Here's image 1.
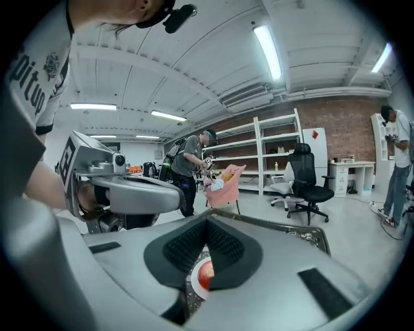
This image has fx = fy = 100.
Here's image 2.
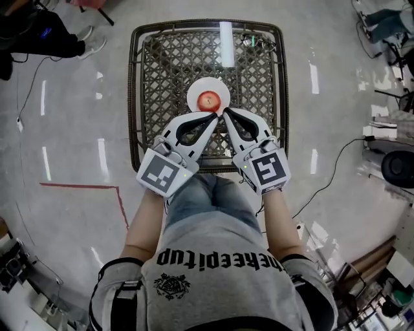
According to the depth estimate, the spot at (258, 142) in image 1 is 1.95 m from the camera.
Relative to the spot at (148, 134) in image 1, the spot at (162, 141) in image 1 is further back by 0.84 m.
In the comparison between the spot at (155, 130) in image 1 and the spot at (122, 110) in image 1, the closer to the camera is the spot at (122, 110) in image 1.
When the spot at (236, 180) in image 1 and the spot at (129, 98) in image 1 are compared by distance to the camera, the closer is the spot at (236, 180) in image 1.
